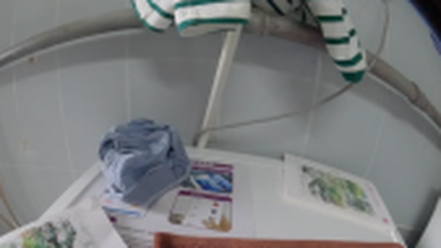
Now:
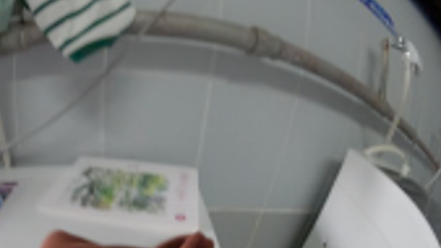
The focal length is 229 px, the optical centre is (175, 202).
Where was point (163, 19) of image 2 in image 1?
[377, 63]
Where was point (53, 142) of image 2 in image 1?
[259, 133]
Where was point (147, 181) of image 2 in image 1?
[352, 187]
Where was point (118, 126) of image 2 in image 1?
[322, 133]
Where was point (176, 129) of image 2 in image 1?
[359, 146]
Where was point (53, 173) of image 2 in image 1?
[266, 164]
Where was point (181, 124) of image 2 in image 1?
[363, 143]
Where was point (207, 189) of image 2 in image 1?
hidden
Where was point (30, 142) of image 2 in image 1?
[232, 127]
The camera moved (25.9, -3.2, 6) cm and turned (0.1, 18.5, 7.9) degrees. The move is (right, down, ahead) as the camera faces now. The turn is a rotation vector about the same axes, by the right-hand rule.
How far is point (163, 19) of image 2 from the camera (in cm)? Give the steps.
Match in image 1: (377, 63)
Lens distortion: too large to triangulate
Estimated depth ≈ 24.4 cm
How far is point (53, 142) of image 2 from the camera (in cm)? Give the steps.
Match in image 1: (259, 133)
Lens distortion: too large to triangulate
Estimated depth ≈ 41.3 cm
